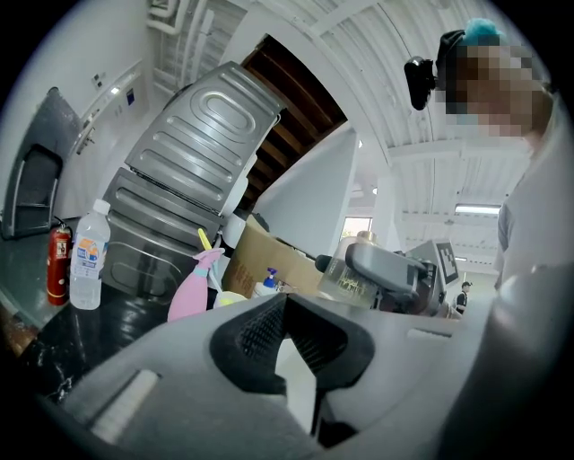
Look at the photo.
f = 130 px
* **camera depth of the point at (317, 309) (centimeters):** 7.4
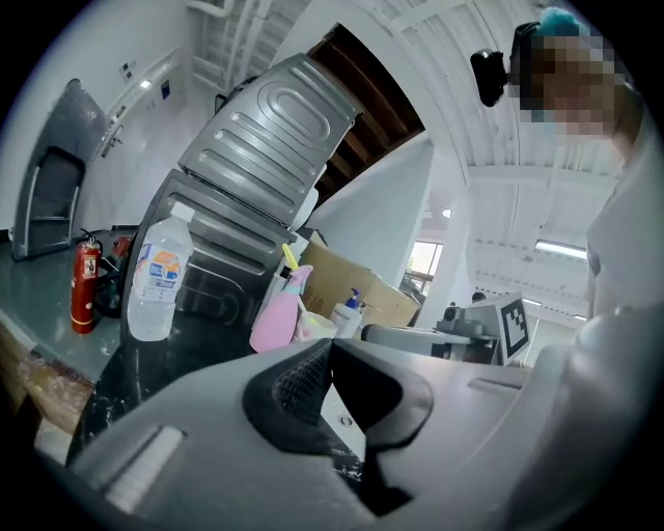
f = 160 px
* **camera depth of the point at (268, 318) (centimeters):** 28.8
